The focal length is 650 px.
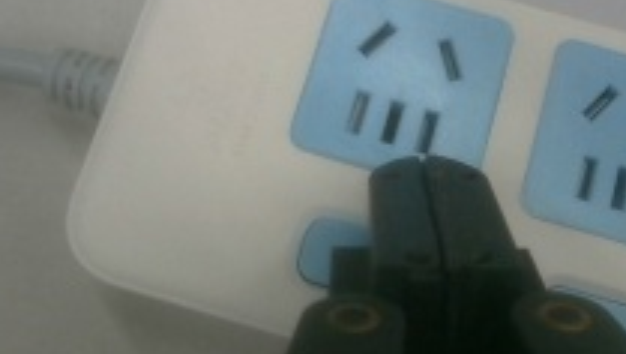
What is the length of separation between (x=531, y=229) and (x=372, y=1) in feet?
0.163

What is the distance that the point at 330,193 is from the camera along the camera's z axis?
11.2 cm

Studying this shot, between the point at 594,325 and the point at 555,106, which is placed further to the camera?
the point at 555,106

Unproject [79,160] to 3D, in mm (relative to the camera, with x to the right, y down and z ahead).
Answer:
(-51, -4, 146)

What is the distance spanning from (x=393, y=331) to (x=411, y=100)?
0.180 ft

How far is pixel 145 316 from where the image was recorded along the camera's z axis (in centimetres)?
13.9

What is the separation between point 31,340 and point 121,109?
0.185 ft

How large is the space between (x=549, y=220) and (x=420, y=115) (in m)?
0.029

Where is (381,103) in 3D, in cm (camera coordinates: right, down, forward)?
(1.2, -1.3, 11.5)

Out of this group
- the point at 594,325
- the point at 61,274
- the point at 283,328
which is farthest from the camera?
the point at 61,274

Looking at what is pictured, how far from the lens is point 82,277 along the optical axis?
0.464 ft

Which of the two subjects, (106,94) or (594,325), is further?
(106,94)

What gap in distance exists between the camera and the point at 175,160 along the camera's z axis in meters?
0.115

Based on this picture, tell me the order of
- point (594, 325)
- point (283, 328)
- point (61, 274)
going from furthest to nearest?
point (61, 274) > point (283, 328) > point (594, 325)

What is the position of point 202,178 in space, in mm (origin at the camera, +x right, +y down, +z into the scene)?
(-19, 0, 114)

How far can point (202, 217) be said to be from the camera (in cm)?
11.3

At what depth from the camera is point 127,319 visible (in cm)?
13.9

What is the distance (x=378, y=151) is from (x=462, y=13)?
1.19 inches

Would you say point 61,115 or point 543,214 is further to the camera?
point 61,115

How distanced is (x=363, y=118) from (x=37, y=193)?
76 millimetres

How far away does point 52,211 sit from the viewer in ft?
0.473

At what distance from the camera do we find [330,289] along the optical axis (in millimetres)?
85

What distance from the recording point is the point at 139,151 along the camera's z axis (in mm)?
116
